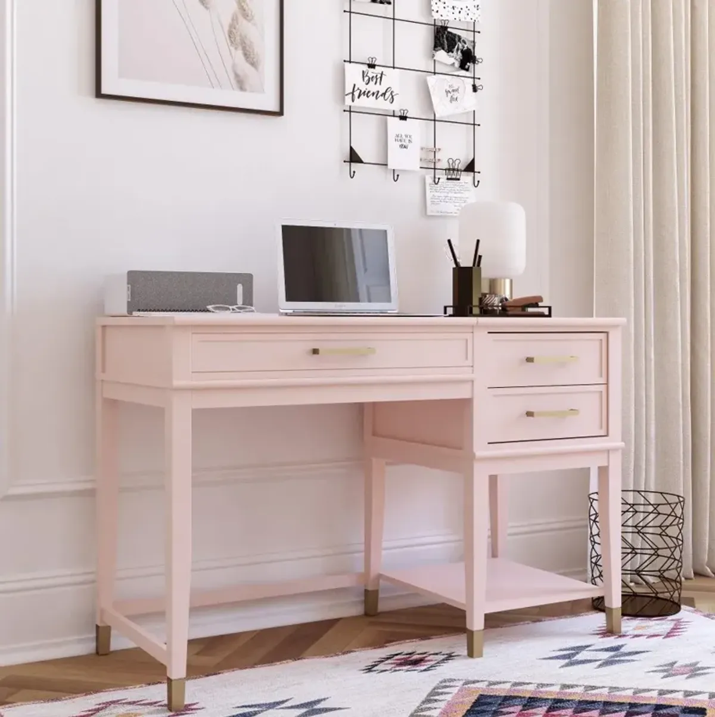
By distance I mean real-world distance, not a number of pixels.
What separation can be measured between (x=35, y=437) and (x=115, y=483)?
0.21m

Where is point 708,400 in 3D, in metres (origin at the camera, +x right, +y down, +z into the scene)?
(1.10, 0.13, 3.16)

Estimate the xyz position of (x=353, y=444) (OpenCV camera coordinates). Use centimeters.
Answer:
(-1, 24, 275)

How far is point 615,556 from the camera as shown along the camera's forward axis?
247 centimetres

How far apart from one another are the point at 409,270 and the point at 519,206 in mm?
349

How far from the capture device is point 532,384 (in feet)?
7.75

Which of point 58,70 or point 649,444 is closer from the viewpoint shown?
point 58,70

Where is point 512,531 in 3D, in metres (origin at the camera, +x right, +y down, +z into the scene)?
(0.46, 0.51, 2.98)

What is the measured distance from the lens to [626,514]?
3061 millimetres

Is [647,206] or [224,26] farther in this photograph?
[647,206]

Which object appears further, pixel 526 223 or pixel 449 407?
pixel 526 223

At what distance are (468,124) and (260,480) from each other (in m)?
1.18

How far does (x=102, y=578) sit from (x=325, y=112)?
1.32 meters

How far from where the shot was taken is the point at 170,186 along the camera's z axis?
2.48 metres

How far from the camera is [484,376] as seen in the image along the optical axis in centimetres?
230

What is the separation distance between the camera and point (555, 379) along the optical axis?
2395 millimetres

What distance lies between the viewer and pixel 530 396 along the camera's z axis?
7.74 ft

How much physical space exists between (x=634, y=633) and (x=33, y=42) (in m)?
2.01

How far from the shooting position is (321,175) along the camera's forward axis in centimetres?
268

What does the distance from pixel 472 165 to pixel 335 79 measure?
483mm

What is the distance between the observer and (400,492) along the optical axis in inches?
111
